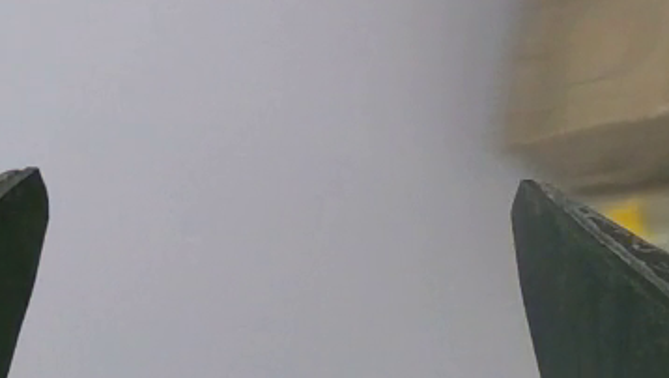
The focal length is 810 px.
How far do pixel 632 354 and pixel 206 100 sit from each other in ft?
1.787

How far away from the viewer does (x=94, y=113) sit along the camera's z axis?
0.572 metres

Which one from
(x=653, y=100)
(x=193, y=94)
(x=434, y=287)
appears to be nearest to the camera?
(x=653, y=100)

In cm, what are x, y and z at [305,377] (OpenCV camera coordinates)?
(-2.1, 13.2, 59.2)

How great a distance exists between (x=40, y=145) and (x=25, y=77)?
0.051m

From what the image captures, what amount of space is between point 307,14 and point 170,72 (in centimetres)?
14.5

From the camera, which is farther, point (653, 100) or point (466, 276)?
point (466, 276)

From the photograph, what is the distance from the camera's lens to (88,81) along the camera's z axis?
1.896 feet

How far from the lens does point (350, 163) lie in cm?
67.2

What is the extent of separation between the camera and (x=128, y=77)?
59.2 cm

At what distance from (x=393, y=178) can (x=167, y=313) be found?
234mm

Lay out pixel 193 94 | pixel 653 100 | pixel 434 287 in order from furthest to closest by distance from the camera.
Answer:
pixel 434 287 > pixel 193 94 > pixel 653 100

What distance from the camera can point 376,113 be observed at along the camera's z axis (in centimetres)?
70.2

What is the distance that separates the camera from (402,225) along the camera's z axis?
2.238 feet

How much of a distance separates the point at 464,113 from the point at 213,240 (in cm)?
29.2

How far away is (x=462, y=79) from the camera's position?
771mm

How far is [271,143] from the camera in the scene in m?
0.637

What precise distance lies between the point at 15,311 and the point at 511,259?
0.639 meters

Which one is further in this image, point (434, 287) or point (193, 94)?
point (434, 287)

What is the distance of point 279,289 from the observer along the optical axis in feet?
1.974

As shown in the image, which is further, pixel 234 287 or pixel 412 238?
pixel 412 238

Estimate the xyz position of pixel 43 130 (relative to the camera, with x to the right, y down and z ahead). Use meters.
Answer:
(-0.202, -0.041, 0.553)

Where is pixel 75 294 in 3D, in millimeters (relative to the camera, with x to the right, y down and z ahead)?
(-167, 67, 525)
